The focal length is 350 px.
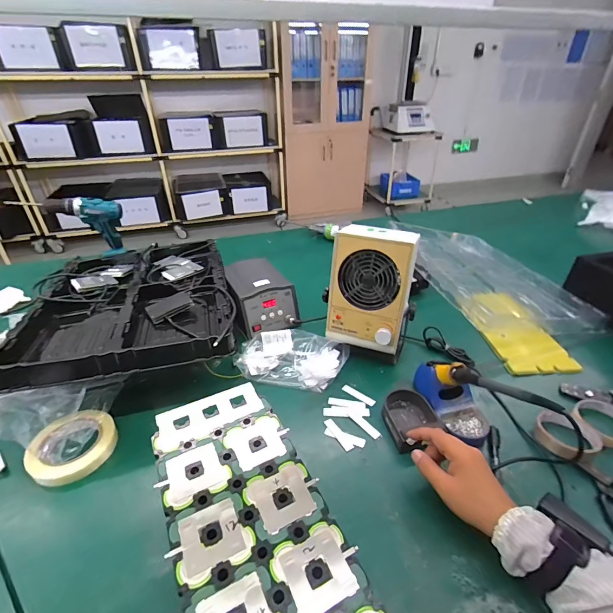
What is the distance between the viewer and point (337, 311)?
66.3 cm

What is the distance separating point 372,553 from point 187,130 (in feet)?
8.925

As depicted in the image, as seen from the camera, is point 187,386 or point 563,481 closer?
point 563,481

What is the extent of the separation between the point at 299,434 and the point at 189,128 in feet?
8.309

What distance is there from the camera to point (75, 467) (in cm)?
50.9

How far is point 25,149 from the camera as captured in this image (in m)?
2.190

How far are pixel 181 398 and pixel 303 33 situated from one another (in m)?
2.658

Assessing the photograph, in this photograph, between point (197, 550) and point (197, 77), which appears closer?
point (197, 550)

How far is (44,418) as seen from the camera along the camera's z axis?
508mm

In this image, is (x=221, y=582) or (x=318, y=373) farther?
(x=318, y=373)

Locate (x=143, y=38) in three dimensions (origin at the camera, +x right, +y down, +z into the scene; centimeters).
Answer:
(-97.5, -159.9, 208.5)

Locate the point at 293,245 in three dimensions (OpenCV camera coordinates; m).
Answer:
(-0.045, -0.208, 1.184)

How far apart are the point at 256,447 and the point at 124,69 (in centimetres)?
262.7

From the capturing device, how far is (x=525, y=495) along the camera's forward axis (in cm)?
48.2

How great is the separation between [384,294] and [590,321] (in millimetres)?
534

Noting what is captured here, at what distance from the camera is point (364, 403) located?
2.003 feet

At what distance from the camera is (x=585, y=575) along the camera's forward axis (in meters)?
0.354

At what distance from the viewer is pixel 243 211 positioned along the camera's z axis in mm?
2754

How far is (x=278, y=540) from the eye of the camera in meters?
0.308

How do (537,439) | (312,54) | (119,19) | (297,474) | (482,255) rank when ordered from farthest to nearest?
(312,54) > (119,19) > (482,255) > (537,439) > (297,474)

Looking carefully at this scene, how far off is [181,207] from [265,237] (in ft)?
5.609

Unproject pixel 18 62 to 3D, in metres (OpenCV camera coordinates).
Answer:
(-1.631, -1.383, 1.975)

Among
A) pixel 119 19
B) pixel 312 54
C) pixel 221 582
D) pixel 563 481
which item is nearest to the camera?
pixel 221 582
